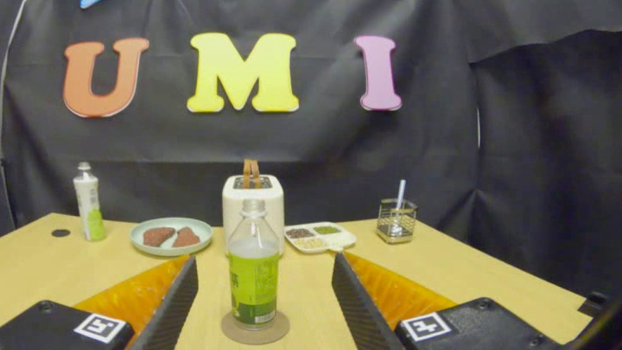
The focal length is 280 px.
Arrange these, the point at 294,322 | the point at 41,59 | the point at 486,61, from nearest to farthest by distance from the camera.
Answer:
the point at 294,322, the point at 41,59, the point at 486,61

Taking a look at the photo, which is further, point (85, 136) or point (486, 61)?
point (486, 61)

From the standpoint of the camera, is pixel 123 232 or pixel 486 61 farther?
pixel 486 61

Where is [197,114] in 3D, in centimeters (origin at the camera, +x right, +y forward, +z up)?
(-31.7, 72.0, 19.3)

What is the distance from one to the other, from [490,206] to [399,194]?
0.545 m

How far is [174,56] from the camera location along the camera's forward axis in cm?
67.8

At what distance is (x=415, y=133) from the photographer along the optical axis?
36.14 inches

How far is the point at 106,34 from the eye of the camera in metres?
0.586

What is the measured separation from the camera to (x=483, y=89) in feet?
2.951

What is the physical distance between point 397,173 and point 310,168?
1.020ft

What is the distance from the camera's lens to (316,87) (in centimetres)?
79.4

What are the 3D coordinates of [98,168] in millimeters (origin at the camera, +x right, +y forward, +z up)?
(-616, 641, 7)

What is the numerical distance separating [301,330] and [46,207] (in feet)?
2.882

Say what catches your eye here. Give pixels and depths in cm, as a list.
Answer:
- white bottle (89, 200): 47.3 cm
- juice bottle (253, 264): 28.8 cm
- coaster (256, 336): 29.3 cm

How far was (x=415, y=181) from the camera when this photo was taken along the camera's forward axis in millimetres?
940

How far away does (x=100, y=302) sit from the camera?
7.6 cm

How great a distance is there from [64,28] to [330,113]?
0.972 meters

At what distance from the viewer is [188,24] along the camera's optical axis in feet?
2.201
